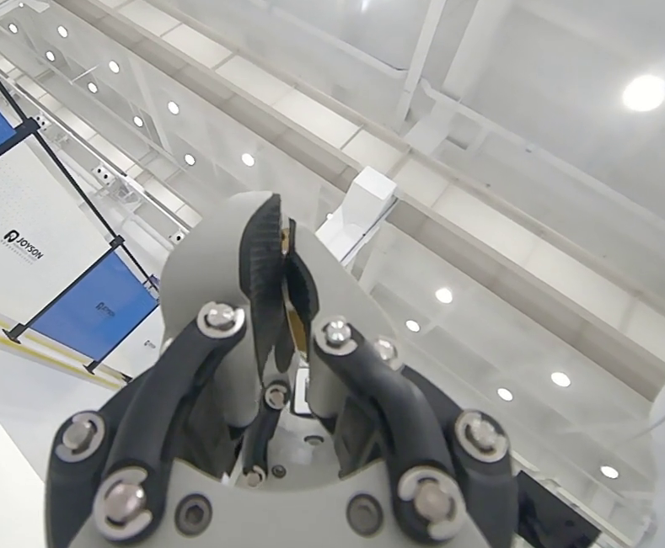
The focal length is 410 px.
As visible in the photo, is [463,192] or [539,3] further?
[463,192]

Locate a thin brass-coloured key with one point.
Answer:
(289, 313)

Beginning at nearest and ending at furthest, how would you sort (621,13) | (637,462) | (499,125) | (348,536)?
(348,536), (621,13), (499,125), (637,462)

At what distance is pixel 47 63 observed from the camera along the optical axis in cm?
651.9

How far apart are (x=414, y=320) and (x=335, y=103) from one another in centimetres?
333.7

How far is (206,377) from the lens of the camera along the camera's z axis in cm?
9.1

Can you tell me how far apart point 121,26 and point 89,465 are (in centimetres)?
705.7

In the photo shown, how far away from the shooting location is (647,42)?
2.817m

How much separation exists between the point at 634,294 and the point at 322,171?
11.958ft

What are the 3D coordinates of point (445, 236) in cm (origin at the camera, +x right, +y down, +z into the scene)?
(131.3, -43.7, 481.8)

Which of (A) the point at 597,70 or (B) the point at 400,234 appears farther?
(B) the point at 400,234

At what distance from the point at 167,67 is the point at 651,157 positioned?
5.801 metres

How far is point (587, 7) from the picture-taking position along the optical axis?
287.4cm

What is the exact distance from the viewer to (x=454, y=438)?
0.086 meters

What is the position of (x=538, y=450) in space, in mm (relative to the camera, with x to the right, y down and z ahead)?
(3192, 2741, 6729)

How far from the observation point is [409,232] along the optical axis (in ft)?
16.260

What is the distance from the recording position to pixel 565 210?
4395 mm

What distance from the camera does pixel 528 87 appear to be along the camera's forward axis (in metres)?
3.672
